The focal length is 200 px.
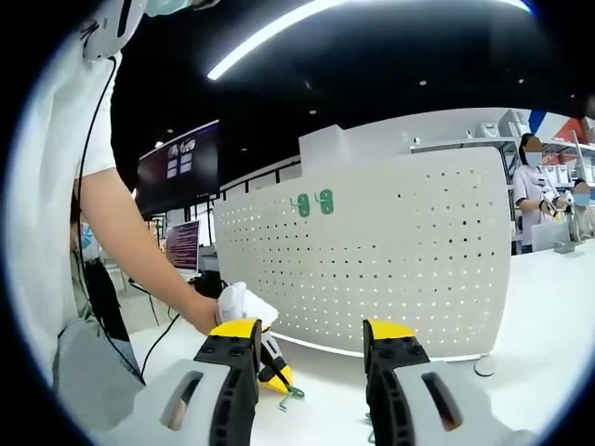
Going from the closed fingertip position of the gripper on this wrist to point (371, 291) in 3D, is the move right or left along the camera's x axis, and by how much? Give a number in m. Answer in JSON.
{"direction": "right", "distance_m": 0.097}

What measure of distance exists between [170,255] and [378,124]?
2984 millimetres

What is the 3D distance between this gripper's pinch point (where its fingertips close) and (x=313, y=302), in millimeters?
275

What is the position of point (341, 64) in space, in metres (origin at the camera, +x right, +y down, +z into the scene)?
(0.372, -1.882, 1.652)

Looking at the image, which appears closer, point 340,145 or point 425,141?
point 425,141

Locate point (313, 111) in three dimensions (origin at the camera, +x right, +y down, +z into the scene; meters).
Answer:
(0.066, -1.683, 2.461)

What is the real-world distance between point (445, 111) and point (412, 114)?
0.536 metres

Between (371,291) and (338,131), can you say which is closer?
(371,291)

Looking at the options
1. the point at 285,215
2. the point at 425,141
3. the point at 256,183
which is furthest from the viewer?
the point at 256,183

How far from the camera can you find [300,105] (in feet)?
7.907

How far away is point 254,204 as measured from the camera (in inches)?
18.00

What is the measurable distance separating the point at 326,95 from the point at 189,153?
2.237 meters

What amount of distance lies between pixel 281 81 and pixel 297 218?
2368 mm

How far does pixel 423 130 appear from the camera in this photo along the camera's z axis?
85.43 inches

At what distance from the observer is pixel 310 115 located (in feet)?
8.669

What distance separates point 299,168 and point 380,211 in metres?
3.638

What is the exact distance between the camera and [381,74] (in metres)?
1.735

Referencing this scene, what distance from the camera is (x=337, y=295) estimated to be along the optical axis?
355 mm

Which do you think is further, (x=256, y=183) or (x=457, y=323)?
(x=256, y=183)

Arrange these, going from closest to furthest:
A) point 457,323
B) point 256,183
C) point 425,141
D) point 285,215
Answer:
1. point 457,323
2. point 285,215
3. point 425,141
4. point 256,183

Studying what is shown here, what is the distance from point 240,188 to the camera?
4695 mm

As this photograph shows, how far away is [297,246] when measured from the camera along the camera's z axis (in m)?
0.396

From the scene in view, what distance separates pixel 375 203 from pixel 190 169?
29.60 inches

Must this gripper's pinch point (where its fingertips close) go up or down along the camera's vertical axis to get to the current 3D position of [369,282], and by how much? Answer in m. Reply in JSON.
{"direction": "down", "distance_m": 0.039}

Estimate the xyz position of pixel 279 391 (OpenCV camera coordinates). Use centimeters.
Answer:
(-5.0, 27.5, 24.5)

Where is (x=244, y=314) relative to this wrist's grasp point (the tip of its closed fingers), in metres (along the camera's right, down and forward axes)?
(-0.095, 0.057, 0.104)

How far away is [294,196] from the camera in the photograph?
392 millimetres
